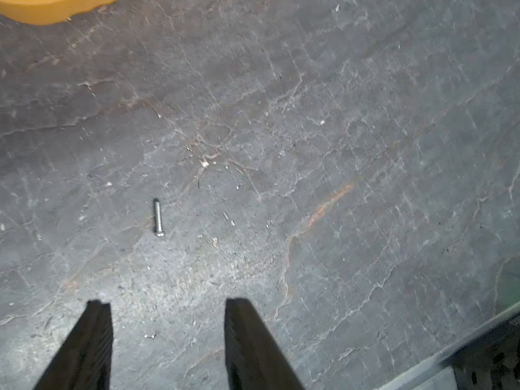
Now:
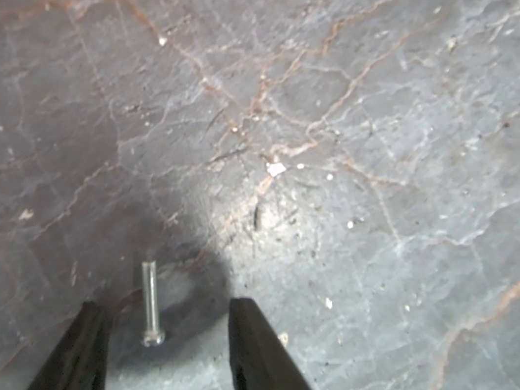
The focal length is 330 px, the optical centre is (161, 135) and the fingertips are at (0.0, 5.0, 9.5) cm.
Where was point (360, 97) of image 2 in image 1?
[235, 135]
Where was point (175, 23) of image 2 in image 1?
[164, 109]
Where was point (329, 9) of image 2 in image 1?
[219, 103]
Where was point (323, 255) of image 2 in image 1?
[228, 201]
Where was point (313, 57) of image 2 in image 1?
[215, 120]
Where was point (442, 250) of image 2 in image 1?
[278, 198]
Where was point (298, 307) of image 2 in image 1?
[219, 225]
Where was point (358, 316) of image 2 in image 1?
[246, 229]
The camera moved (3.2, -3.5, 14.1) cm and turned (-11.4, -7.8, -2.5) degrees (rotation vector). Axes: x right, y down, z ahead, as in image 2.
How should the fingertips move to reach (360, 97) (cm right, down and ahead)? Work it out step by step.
Same point in image 1: (235, 135)
Lens distortion: small
Without the rotation = (235, 135) rotated by (11.4, 7.8, 2.5) degrees = (288, 71)
Parallax in x = 288 - 360 = -72 px
Pixels from centre = 288 - 161 = 127 px
Depth = (focal length * move right - pixels from centre * move ahead) / parallax = (330 * 3.2 - 127 * 14.1) / (-72) = (1056 - 1790.7) / (-72) = -734.7 / (-72) = 10.2 cm
Right of the camera = (x - centre x) * depth / focal length = (360 - 161) * 10.2 / 330 = 6.2 cm
Down from the camera = (y - centre y) * depth / focal length = (97 - 135) * 10.2 / 330 = -1.2 cm
From the fingertips = (right, down, depth) - fingertips = (6.2, -1.2, 10.2) - (0.0, 5.0, 9.5) = (6.2, -6.2, 0.7) cm
Is that point where the fingertips would close? no
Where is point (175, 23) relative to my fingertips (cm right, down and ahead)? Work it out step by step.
Same point in image 1: (164, 109)
Lens distortion: small
Without the rotation = (164, 109) rotated by (11.4, 7.8, 2.5) degrees = (213, 41)
Parallax in x = 213 - 175 = 38 px
Pixels from centre = 213 - 161 = 52 px
Depth = (focal length * move right - pixels from centre * move ahead) / parallax = (330 * 3.2 - 52 * 14.1) / 38 = (1056 - 733.2) / 38 = 322.8 / 38 = 8.5 cm
Right of the camera ~ 0.4 cm
Down from the camera ~ -2.7 cm
From the fingertips = (right, down, depth) - fingertips = (0.4, -2.7, 8.5) - (0.0, 5.0, 9.5) = (0.4, -7.7, -1.0) cm
Is that point where the fingertips would close? no
